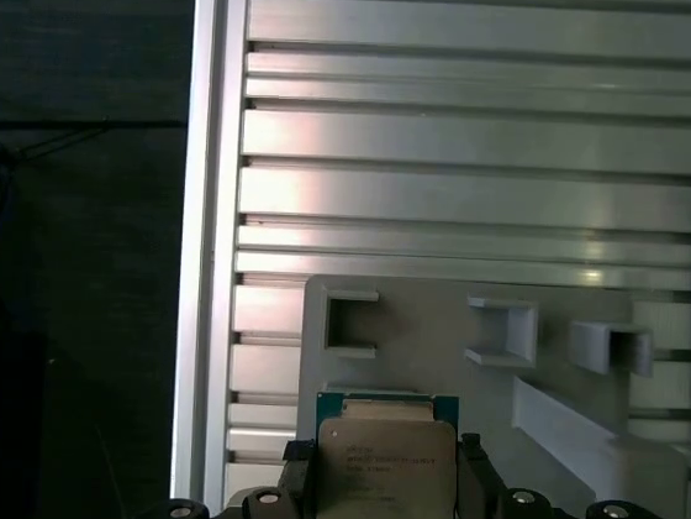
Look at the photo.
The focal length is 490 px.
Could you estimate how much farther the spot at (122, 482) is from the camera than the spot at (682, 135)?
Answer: 83.6 cm.
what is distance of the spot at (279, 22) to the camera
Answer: 34.0 cm.
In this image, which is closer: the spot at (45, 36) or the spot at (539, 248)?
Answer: The spot at (539, 248).
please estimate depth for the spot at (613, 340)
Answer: 30.7 cm.
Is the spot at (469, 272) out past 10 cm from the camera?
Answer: Yes.
